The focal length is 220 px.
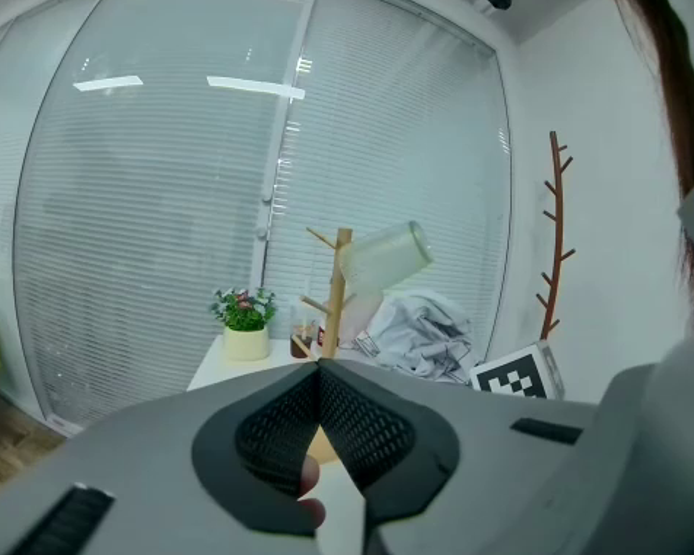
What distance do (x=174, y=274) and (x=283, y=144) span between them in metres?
0.526

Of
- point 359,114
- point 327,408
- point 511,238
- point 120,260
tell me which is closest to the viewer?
point 327,408

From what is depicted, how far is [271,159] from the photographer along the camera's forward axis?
56.9cm

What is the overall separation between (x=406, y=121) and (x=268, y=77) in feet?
1.704

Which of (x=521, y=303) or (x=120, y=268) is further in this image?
(x=521, y=303)

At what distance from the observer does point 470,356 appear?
518 mm

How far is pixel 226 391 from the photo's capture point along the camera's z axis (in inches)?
2.96

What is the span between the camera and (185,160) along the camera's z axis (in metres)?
0.493

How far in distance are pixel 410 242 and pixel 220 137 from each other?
64.6cm

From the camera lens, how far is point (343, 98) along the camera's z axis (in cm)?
61.4

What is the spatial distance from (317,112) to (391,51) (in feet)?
1.590

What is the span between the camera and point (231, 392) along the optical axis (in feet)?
0.243

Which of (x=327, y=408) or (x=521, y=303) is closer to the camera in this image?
(x=327, y=408)

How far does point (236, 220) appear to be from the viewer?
57.7cm

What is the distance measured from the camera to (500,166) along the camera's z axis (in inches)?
35.15

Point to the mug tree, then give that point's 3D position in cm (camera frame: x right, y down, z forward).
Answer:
(338, 290), at (-1.1, 1.9, 31.7)

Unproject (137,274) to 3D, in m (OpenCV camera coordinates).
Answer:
(-0.635, 0.011, 0.505)

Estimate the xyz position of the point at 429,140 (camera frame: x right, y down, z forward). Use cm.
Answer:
(33.6, -52.5, 74.4)
